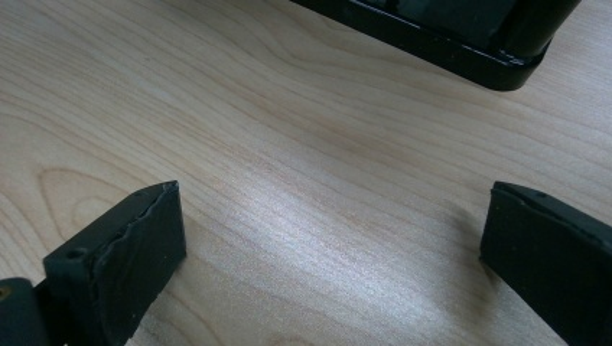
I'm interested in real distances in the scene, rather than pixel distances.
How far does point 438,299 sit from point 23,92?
171 millimetres

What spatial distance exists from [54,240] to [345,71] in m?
0.12

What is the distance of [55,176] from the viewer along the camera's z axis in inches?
4.30

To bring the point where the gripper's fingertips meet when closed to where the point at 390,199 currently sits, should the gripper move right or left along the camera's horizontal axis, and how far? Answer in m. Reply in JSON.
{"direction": "right", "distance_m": 0.019}

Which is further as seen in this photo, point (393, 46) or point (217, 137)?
point (393, 46)

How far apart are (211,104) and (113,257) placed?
0.255ft

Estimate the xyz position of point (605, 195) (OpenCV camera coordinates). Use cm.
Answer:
(10.0, 0.8, 10.4)

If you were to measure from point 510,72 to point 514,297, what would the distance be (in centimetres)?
8.1

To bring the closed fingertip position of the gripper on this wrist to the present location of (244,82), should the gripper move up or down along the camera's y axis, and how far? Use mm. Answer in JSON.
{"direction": "up", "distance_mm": 43}

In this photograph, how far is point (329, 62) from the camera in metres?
0.13

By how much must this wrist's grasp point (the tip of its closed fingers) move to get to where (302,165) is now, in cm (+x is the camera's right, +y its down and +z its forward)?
(-1.0, -0.9, -0.2)

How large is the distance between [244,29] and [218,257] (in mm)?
101

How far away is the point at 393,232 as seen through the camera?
99mm

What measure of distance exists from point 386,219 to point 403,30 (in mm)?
80

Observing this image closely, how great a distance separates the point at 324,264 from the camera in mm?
95

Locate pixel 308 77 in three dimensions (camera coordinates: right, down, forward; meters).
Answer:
(0.001, -0.039, 0.128)

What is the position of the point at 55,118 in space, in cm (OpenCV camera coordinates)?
(-9.6, -2.1, 12.0)

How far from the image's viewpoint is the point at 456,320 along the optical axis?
0.09m

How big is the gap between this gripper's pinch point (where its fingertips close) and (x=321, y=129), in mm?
23

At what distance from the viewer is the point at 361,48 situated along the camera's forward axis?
0.14 metres

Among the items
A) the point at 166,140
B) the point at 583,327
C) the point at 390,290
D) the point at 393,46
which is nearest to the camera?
the point at 583,327

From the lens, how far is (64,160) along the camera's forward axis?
112 mm

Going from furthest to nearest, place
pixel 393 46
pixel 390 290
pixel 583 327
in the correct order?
pixel 393 46
pixel 390 290
pixel 583 327

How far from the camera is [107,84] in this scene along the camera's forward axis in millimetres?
127

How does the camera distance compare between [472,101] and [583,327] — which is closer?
[583,327]

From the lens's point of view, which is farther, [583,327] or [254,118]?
[254,118]

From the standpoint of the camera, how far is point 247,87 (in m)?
0.13
